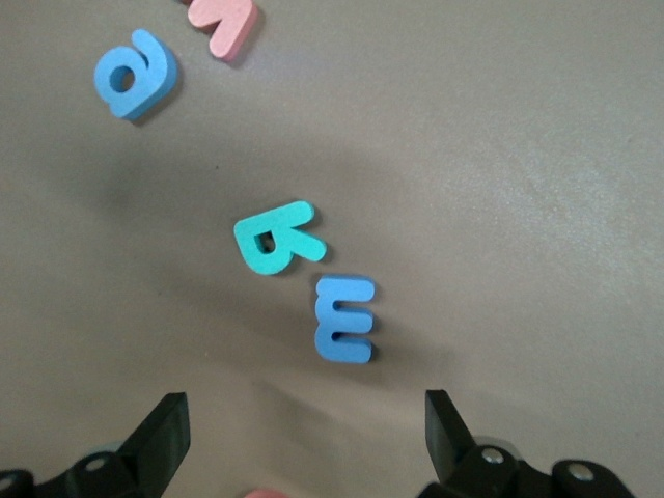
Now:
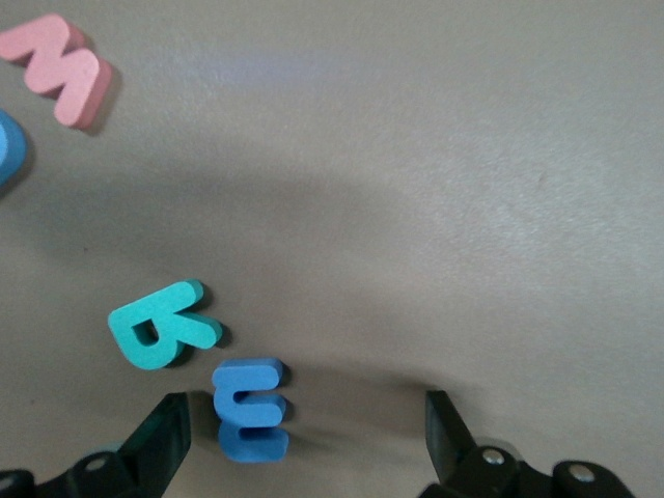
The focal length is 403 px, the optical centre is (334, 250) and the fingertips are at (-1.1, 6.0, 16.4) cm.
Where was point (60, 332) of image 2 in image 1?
[190, 236]
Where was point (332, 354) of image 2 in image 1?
[412, 280]
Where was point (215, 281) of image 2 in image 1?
[324, 206]
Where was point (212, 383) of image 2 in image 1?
[315, 291]
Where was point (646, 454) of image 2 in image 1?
out of view
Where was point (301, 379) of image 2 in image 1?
[388, 297]
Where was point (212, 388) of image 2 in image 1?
[315, 295]
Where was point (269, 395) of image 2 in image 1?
[362, 308]
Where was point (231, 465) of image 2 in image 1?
[323, 360]
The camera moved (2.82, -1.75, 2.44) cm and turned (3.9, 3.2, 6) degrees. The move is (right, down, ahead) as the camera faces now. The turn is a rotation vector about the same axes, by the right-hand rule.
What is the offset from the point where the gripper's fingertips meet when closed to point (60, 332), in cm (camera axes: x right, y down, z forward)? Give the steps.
Same point in image 1: (190, 236)
Lens distortion: small
Without the rotation = (190, 236) rotated by (-3.9, -3.2, -6) degrees = (165, 280)
Shift in x = 165 - 60 = 105 px
Pixels from centre = 165 - 334 = -169 px
Depth = (focal length * move right - pixels from centre * move ahead) / shift = (403 * 2.82 - (-169) * 2.44) / 105 = (1136.46 - (-412.36)) / 105 = 1548.82 / 105 = 14.8 cm
Right of the camera = (x - centre x) * depth / focal length = (60 - 334) * 14.8 / 403 = -10.1 cm
Down from the camera = (y - centre y) * depth / focal length = (332 - 250) * 14.8 / 403 = 3.0 cm
Offset = (right, down, depth) - fingertips = (-10.1, 3.0, 14.8) - (-1.1, 6.0, 16.4) = (-9.0, -3.0, -1.6) cm
Would closing now pinch that exact spot? no
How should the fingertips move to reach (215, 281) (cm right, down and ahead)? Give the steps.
Same point in image 1: (324, 206)
Lens distortion: small
Without the rotation = (324, 206) rotated by (-3.9, -3.2, -6) degrees = (298, 236)
Shift in x = 298 - 215 = 83 px
Pixels from centre = 298 - 334 = -36 px
Depth = (focal length * move right - pixels from centre * move ahead) / shift = (403 * 2.82 - (-36) * 2.44) / 83 = (1136.46 - (-87.84)) / 83 = 1224.3 / 83 = 14.8 cm
Right of the camera = (x - centre x) * depth / focal length = (215 - 334) * 14.8 / 403 = -4.4 cm
Down from the camera = (y - centre y) * depth / focal length = (281 - 250) * 14.8 / 403 = 1.1 cm
Offset = (right, down, depth) - fingertips = (-4.4, 1.1, 14.8) - (-1.1, 6.0, 16.4) = (-3.3, -4.9, -1.6) cm
Would closing now pinch that exact spot? no
